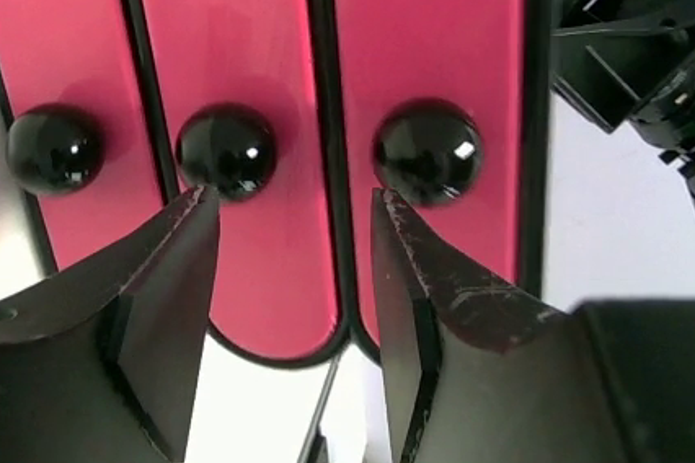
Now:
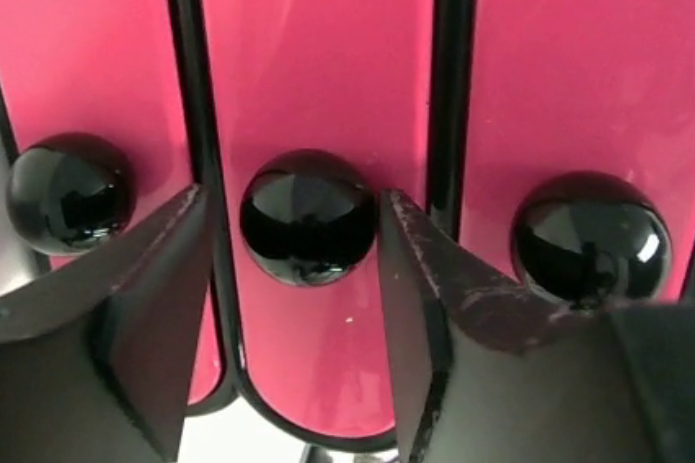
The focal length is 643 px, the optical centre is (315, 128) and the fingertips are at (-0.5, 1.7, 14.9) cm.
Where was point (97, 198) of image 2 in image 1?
[75, 150]
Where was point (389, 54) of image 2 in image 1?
[277, 25]
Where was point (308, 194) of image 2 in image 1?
[224, 132]
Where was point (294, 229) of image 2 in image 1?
[215, 159]
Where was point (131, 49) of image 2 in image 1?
[97, 39]
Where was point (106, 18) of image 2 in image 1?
[77, 15]
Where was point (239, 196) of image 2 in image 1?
[175, 136]
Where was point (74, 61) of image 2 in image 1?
[55, 49]
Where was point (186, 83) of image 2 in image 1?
[138, 60]
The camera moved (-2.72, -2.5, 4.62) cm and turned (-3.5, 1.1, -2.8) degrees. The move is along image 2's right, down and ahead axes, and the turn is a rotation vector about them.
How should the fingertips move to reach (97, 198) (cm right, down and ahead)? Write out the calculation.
In image 1: (75, 150)
Lens distortion: small
Corrected for the turn = (75, 150) rotated by (3.5, -1.1, 2.8) degrees = (61, 99)
Shift in y = 99 - 198 = -99 px
Pixels from centre = 99 - 128 = -29 px
Depth = (focal length · move down - pixels from centre · move ahead) / shift = (643 · (-2.5) - (-29) · 4.62) / (-99) = (-1607.5 - (-133.98)) / (-99) = -1473.52 / (-99) = 14.9 cm
Right of the camera = (x - centre x) · depth / focal length = (97 - 315) · 14.9 / 643 = -5.1 cm
Down from the camera = (y - centre y) · depth / focal length = (198 - 128) · 14.9 / 643 = 1.6 cm
From the fingertips = (right, down, depth) - fingertips = (-5.1, 1.6, 14.9) - (-0.5, 1.7, 14.9) = (-4.6, -0.1, 0.0) cm
Is that point where the fingertips would close? maybe
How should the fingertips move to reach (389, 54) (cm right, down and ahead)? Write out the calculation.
In image 1: (277, 25)
Lens distortion: small
Corrected for the turn = (277, 25) rotated by (3.5, -1.1, 2.8) degrees = (270, -18)
Shift in x = 270 - 389 = -119 px
Pixels from centre = 270 - 315 = -45 px
Depth = (focal length · move right - pixels from centre · move ahead) / shift = (643 · (-2.72) - (-45) · 4.62) / (-119) = (-1748.96 - (-207.9)) / (-119) = -1541.06 / (-119) = 13.0 cm
Right of the camera = (x - centre x) · depth / focal length = (389 - 315) · 13.0 / 643 = 1.5 cm
Down from the camera = (y - centre y) · depth / focal length = (54 - 128) · 13.0 / 643 = -1.5 cm
From the fingertips = (right, down, depth) - fingertips = (1.5, -1.5, 13.0) - (-0.5, 1.7, 14.9) = (2.0, -3.2, -1.9) cm
Is that point where the fingertips would close? no
